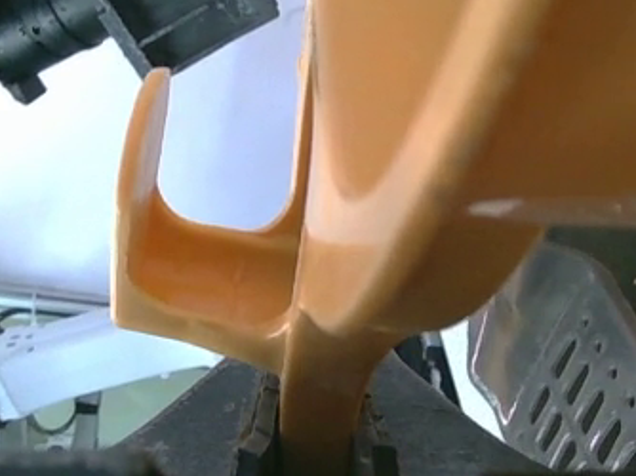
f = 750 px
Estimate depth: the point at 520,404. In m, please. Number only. 0.215
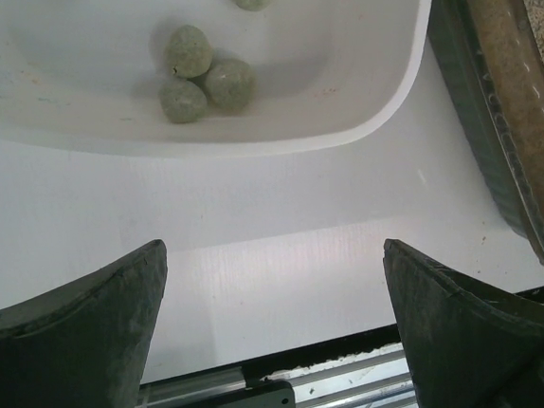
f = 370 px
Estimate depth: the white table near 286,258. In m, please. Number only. 0.316
